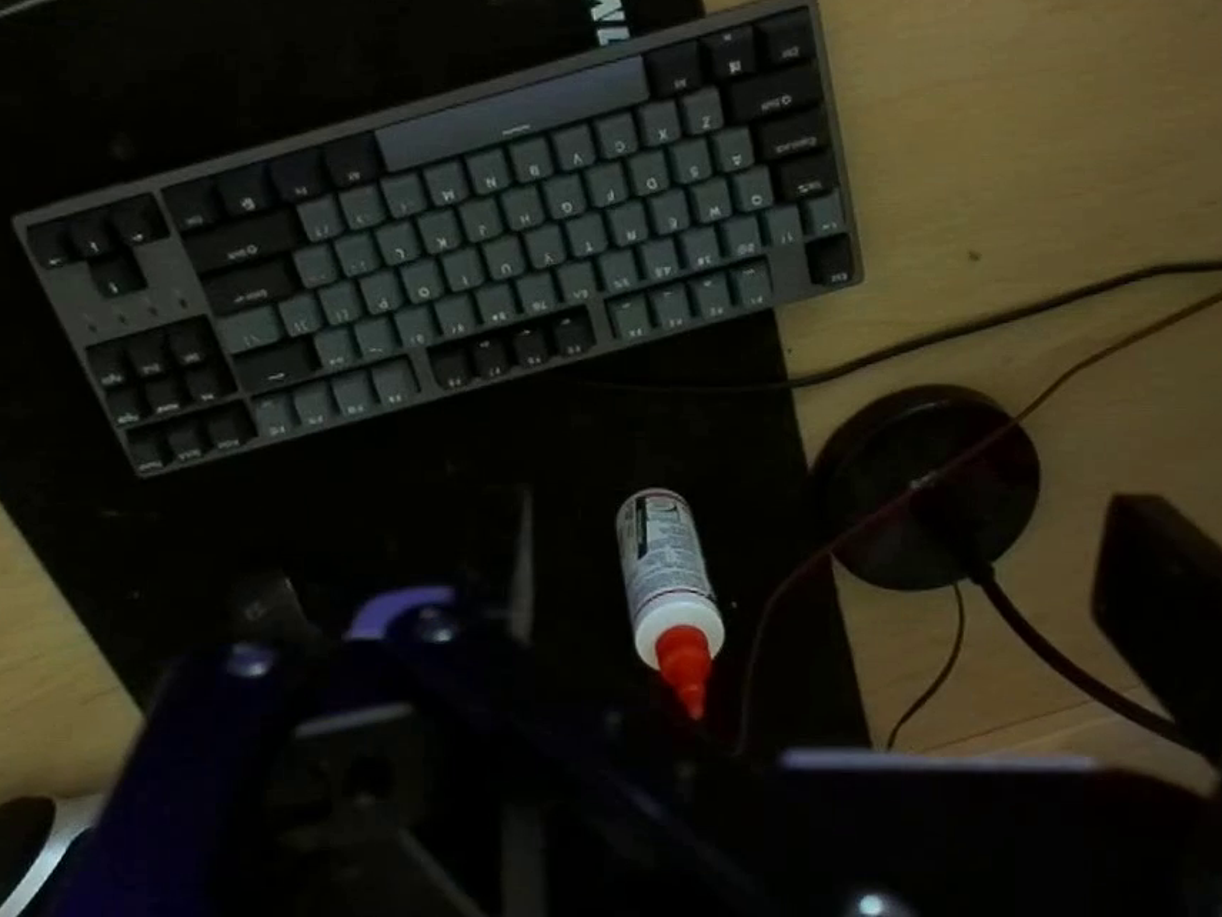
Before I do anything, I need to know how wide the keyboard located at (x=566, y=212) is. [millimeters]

129 millimeters

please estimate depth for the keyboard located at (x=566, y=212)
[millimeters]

465 millimeters

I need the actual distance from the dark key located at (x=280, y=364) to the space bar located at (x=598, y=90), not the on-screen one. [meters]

0.192 meters

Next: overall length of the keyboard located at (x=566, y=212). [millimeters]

359 millimeters

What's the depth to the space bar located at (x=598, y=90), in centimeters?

44.7 centimeters

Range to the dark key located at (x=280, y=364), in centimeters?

48.4 centimeters

